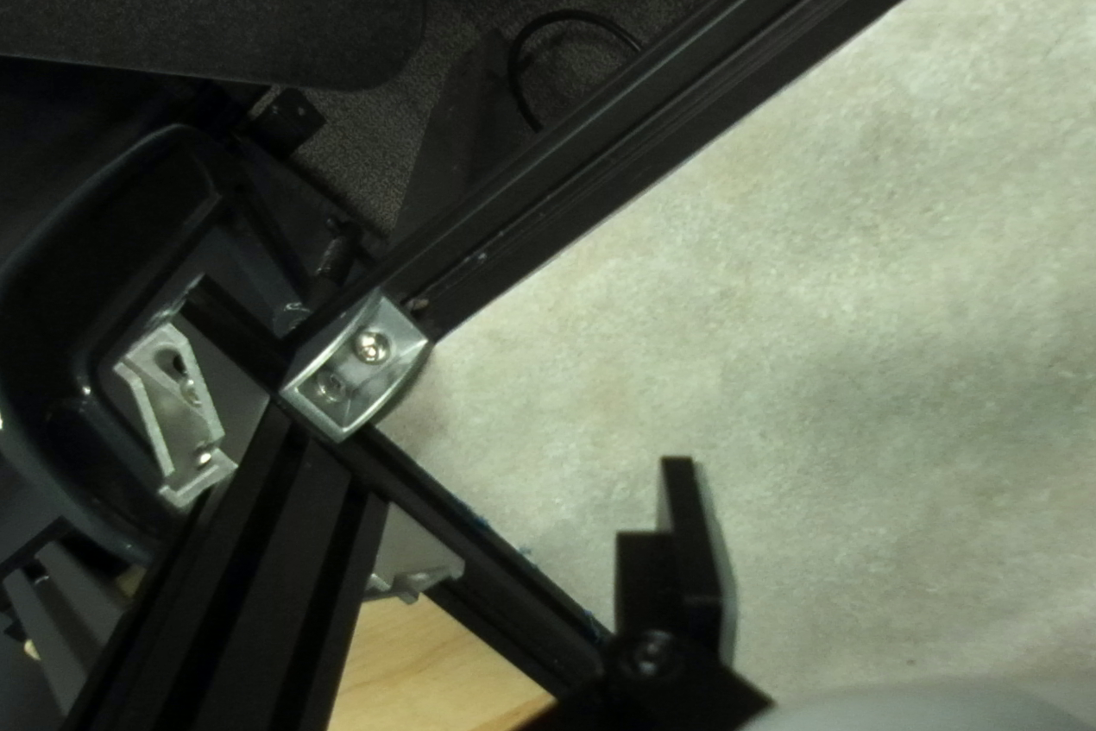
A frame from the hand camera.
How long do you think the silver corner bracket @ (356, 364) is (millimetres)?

about 35 millimetres

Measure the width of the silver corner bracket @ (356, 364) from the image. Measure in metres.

about 0.023 metres

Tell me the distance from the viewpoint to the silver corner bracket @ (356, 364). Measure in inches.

about 8.9 inches

